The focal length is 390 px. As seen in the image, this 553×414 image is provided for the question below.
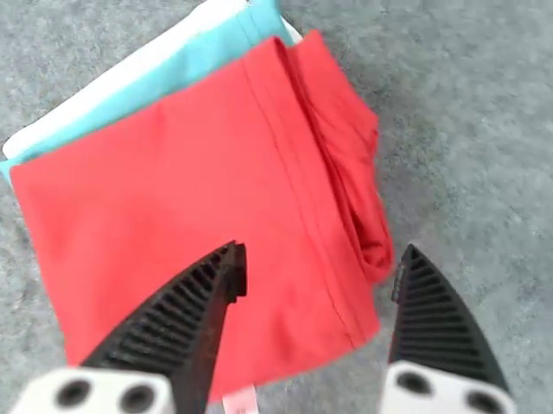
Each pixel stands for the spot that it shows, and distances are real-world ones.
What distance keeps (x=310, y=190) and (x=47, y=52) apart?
18.1 centimetres

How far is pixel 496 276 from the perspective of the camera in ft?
0.761

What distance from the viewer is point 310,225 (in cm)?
18.9

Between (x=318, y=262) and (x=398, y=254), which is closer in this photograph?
(x=318, y=262)

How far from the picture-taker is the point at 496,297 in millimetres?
233

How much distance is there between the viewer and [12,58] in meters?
0.237

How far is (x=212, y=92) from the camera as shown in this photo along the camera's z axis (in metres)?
0.201

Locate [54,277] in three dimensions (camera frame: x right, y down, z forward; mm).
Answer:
(-114, 40, 207)

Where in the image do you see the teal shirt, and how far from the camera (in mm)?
(165, 72), 213 mm

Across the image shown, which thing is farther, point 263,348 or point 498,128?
point 498,128

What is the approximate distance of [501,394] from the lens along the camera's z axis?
0.073 meters

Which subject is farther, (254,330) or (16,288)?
(16,288)

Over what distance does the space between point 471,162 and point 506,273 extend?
0.227 feet

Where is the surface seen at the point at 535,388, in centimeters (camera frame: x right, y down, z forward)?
(15.9, 11.3, 23.5)

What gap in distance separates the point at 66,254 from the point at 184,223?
6.5cm

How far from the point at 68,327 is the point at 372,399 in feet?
0.577

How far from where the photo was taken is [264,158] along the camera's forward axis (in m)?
0.194

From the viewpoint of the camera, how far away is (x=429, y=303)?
0.102m

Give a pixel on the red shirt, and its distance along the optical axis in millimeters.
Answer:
(182, 224), 203 millimeters
